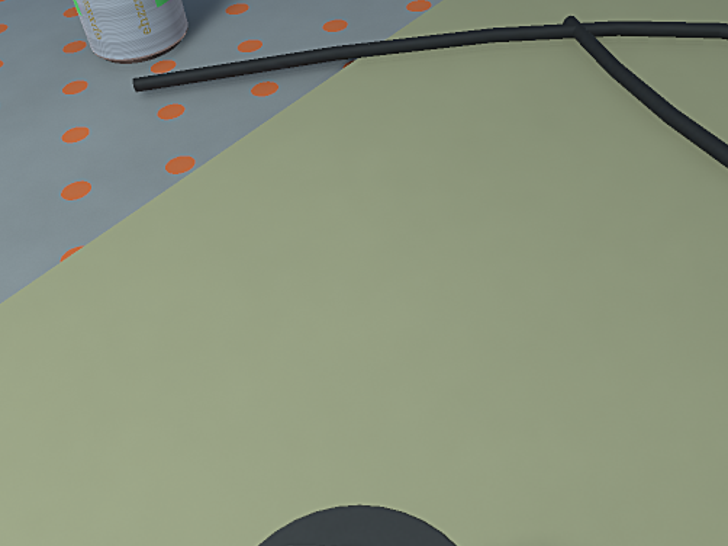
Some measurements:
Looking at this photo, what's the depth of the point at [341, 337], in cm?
approximately 27.4 cm
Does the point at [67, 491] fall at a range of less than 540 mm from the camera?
yes
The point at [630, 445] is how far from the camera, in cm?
approximately 23.3 cm
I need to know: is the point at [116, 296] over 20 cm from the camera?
yes
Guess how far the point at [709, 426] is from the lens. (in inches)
approximately 9.2 in
